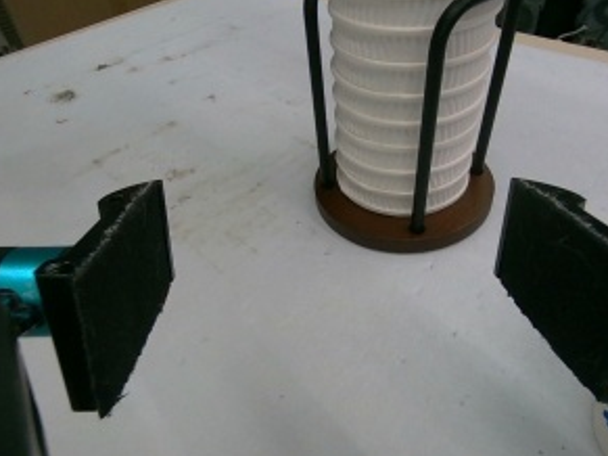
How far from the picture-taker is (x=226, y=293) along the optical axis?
0.239 metres

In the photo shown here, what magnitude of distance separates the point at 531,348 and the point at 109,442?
0.185 meters

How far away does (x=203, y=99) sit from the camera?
40.8 cm

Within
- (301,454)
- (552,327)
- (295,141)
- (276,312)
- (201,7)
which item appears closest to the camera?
(552,327)

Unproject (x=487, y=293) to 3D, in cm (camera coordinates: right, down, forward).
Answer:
(9.0, 3.2, 22.2)

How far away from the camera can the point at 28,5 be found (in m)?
1.651

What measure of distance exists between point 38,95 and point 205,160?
24.4 cm

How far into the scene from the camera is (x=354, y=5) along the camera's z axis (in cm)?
19.3

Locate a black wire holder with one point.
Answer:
(425, 118)

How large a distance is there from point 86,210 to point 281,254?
0.146 meters

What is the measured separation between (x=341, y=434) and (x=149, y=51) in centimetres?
47.7

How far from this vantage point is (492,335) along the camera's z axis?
0.674 feet

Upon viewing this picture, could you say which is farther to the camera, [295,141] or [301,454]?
[295,141]

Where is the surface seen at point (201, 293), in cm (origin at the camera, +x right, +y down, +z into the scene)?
(-5.5, 3.5, 24.0)

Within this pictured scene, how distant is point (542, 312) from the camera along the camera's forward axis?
9.4cm

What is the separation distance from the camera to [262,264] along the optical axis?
0.252 m

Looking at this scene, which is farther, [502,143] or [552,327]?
[502,143]

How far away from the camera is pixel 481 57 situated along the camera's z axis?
20.3 centimetres
